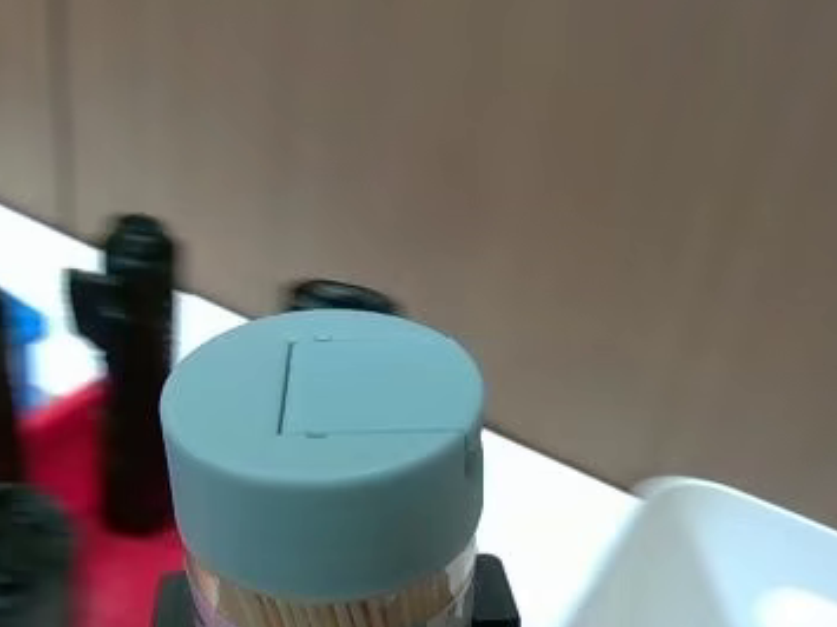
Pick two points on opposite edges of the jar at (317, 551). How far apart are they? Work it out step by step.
True size ≈ 3.9 cm
Opposite edges: (189, 561), (471, 541)
Size in pixels = √((471 − 189)² + (561 − 541)²) = 283 px
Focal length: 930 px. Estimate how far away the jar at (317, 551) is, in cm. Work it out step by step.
Distance from the camera = focal length × true size / size in pixels = 930 × 3.9 / 283 = 12.8 cm
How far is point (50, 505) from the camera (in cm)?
25.1
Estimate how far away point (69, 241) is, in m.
0.730
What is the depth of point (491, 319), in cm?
54.3
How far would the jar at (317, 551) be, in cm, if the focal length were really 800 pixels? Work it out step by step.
Distance from the camera = focal length × true size / size in pixels = 800 × 3.9 / 283 = 11.0 cm
